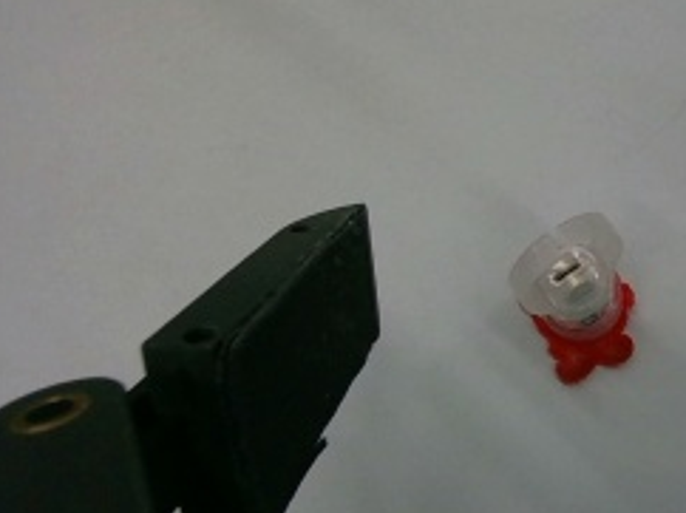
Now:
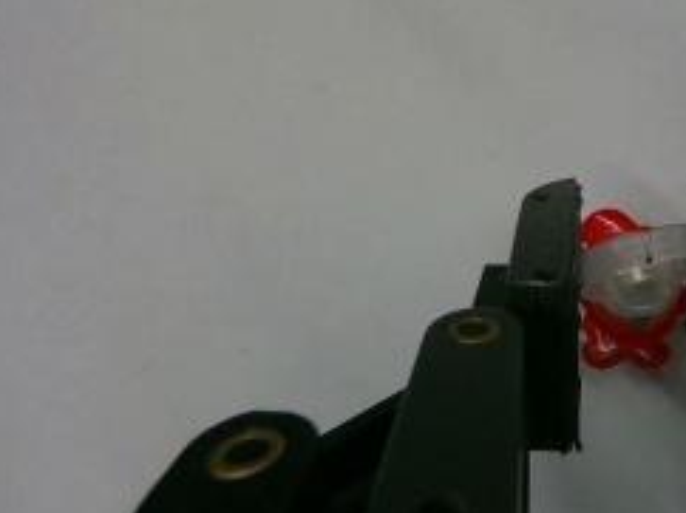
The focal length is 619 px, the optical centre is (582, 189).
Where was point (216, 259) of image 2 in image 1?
[148, 323]
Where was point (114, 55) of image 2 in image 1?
[43, 144]
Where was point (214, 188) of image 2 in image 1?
[143, 256]
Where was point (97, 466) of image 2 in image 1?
out of view
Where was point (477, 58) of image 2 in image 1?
[391, 104]
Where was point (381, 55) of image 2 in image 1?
[300, 113]
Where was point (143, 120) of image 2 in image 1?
[72, 201]
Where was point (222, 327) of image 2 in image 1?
hidden
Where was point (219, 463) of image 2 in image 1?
on the gripper
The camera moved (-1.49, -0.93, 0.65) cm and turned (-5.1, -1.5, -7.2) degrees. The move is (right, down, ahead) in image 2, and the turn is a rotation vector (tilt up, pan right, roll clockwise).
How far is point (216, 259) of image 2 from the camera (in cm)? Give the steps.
Match in image 1: (148, 323)
Lens distortion: small
With the camera's turn undone = (148, 323) rotated by (5.1, 1.5, 7.2) degrees = (167, 212)
Shift in x = 167 - 216 = -49 px
Pixels from centre = 167 - 582 = -415 px
Depth = (focal length * move right - pixels from centre * move ahead) / shift = (619 * (-1.49) - (-415) * 0.65) / (-49) = (-922.31 - (-269.75)) / (-49) = -652.56 / (-49) = 13.3 cm
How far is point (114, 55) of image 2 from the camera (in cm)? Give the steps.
Match in image 1: (43, 144)
Lens distortion: too large to triangulate
Depth by eye: about 15.1 cm
